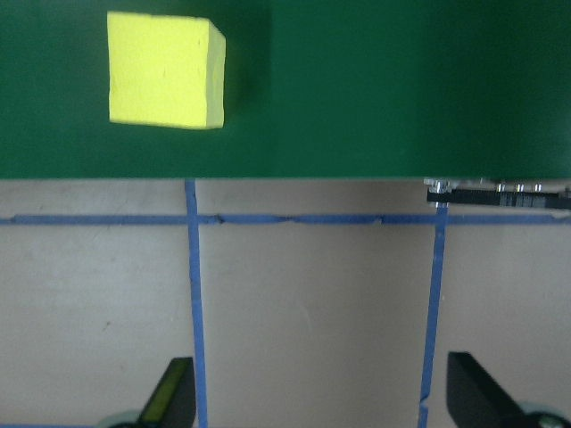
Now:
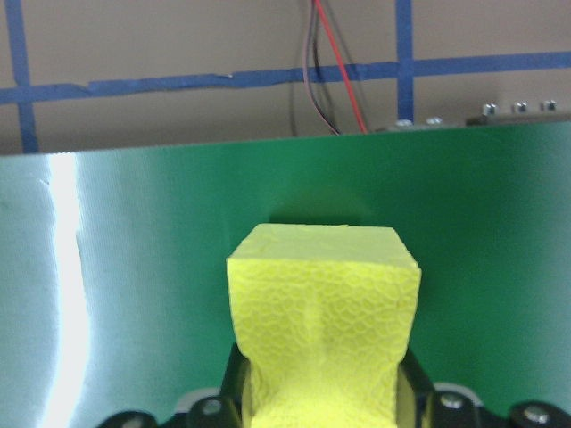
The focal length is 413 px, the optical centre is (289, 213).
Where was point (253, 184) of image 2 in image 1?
out of view
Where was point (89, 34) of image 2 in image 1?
out of view
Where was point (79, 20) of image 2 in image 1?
out of view
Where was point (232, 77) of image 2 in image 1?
out of view
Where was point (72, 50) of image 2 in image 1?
out of view
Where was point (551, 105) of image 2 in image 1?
out of view
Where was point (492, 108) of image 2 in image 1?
out of view
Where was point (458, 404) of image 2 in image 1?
on the gripper
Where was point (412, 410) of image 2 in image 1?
on the gripper
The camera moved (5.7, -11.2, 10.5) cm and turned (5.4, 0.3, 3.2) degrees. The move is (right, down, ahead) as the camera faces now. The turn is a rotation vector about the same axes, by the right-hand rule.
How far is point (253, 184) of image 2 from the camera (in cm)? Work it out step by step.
Same point in image 1: out of view, so can't triangulate
Estimated depth ≈ 19.3 cm
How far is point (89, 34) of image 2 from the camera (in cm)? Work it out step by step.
Same point in image 1: out of view, so can't triangulate
Estimated depth ≈ 24.9 cm
